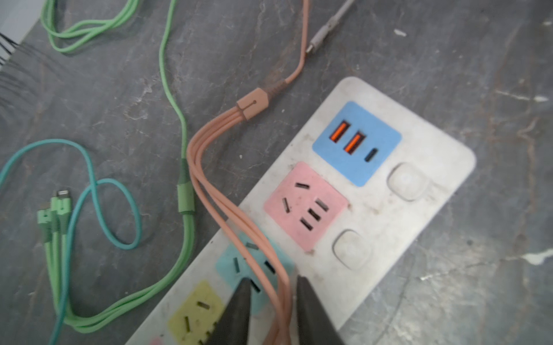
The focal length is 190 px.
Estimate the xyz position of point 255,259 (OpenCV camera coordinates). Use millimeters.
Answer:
(-11, 43, 106)

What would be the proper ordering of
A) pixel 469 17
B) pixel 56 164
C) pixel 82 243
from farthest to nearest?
1. pixel 56 164
2. pixel 82 243
3. pixel 469 17

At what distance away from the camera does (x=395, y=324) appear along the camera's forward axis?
4.39 inches

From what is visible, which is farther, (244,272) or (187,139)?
(187,139)

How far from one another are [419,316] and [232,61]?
8.48 inches

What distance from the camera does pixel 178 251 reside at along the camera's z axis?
151 millimetres

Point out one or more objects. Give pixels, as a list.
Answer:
- orange cable (206, 185)
- teal cable (98, 185)

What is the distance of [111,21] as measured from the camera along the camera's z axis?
20.6 cm

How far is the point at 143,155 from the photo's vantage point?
17.4 centimetres

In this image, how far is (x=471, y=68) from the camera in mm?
125

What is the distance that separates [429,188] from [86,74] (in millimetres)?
323

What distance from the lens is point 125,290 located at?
15.6 centimetres

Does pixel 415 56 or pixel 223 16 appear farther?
pixel 223 16

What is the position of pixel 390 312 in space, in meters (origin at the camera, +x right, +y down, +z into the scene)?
(0.068, 0.075, 0.113)

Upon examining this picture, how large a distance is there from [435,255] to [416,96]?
0.095 metres

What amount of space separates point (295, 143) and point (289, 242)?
5.1 cm

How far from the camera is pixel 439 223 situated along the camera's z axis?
0.115m

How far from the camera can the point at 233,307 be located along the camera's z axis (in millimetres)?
72
